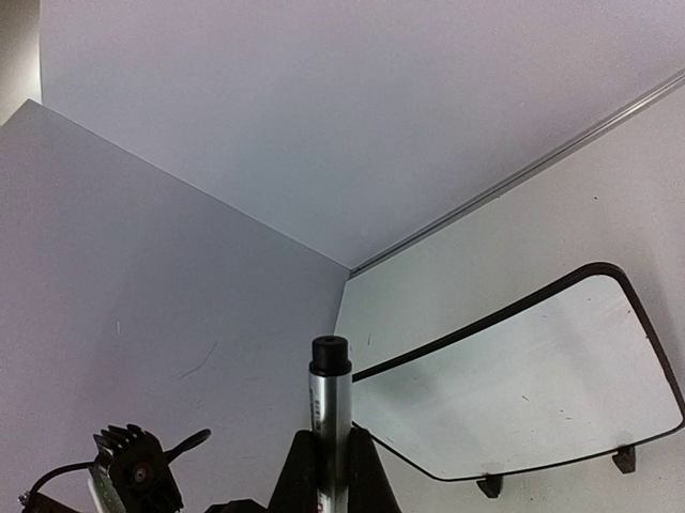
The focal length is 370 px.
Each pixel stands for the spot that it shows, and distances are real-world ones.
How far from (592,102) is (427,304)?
16.94 inches

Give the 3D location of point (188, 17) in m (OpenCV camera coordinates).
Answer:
(-0.228, -0.375, 0.460)

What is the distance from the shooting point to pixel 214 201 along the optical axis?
2.782 ft

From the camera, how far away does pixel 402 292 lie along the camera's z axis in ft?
2.30

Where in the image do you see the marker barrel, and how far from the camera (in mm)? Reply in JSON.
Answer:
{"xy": [330, 397], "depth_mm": 85}

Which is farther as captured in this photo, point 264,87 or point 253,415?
point 253,415

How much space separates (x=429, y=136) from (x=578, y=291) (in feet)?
1.50

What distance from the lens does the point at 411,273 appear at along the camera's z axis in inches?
27.80

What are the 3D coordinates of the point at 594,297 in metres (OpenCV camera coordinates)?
(0.144, 0.022, 0.169)

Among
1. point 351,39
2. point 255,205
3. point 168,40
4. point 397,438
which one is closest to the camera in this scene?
point 397,438

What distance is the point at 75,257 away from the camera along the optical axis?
24.87 inches

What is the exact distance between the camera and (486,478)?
0.34m

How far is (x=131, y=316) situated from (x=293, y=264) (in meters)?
0.41

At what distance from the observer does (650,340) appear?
0.544 ft

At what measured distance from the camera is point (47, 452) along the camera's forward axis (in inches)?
18.49

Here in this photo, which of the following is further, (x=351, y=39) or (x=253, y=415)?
(x=253, y=415)

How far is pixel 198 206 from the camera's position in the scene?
822mm

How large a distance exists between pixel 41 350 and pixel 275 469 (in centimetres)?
53.8
